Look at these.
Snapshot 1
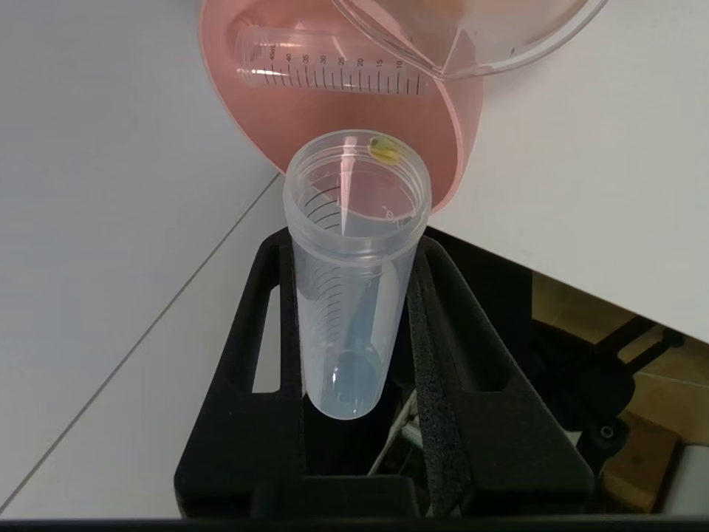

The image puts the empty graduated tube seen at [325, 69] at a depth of 24.2cm.
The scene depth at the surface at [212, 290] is 45.7cm.
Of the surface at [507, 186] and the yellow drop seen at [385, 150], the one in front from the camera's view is the yellow drop seen at [385, 150].
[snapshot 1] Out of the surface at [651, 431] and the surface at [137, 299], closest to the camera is the surface at [137, 299].
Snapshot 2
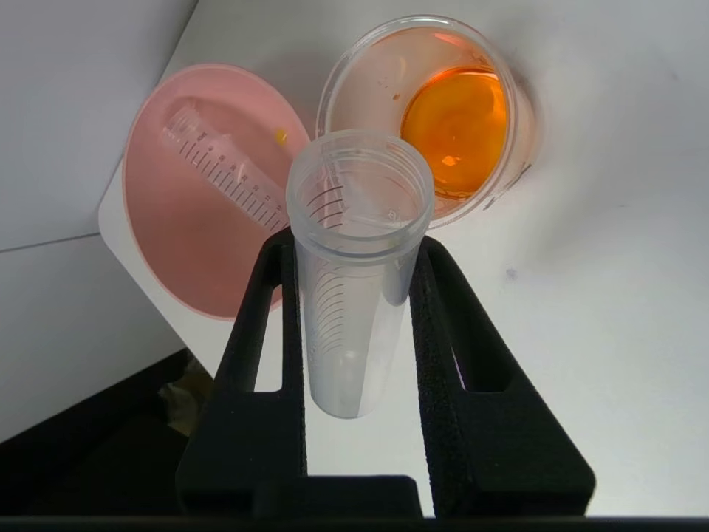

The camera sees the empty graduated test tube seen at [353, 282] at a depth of 11.2cm.
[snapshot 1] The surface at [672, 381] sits 182.4cm from the camera.
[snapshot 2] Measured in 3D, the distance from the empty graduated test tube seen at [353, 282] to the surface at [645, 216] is 20.7cm.
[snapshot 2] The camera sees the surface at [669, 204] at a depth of 24.9cm.
